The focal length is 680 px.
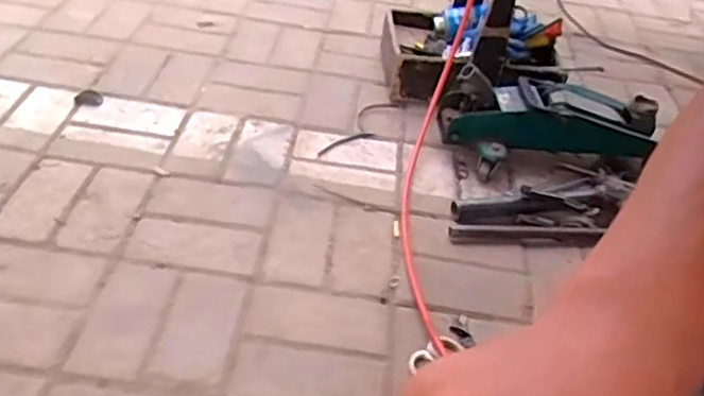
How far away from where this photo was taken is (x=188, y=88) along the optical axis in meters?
1.273

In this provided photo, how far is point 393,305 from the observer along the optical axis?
0.938m

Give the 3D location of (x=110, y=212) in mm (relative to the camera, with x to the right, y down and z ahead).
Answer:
(-360, 22, 1007)

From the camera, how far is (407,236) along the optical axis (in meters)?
1.024

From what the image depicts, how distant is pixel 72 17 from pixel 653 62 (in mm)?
1275

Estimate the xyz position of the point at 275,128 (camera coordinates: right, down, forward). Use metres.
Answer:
(-0.136, -0.123, 1.203)

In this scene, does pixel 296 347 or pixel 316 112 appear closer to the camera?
pixel 296 347

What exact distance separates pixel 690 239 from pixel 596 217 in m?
0.874

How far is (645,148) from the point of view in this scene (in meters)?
1.186

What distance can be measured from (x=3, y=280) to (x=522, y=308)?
2.317ft

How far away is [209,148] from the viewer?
1145 mm

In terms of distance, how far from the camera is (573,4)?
1681 mm

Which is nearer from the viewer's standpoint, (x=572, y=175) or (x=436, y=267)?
(x=436, y=267)

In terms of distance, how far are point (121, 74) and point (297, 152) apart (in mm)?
393

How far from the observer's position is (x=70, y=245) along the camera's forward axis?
951mm

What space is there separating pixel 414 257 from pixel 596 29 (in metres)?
0.935

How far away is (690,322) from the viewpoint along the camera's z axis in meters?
0.240

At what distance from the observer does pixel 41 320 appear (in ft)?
2.781

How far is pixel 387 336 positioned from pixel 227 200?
34.0 centimetres

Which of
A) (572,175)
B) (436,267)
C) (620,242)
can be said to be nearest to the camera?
(620,242)

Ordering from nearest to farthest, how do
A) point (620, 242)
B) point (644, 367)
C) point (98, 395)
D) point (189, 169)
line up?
point (644, 367)
point (620, 242)
point (98, 395)
point (189, 169)

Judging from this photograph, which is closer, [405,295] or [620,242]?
[620,242]

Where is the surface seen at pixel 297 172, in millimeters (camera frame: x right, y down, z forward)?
(-90, -42, 1119)
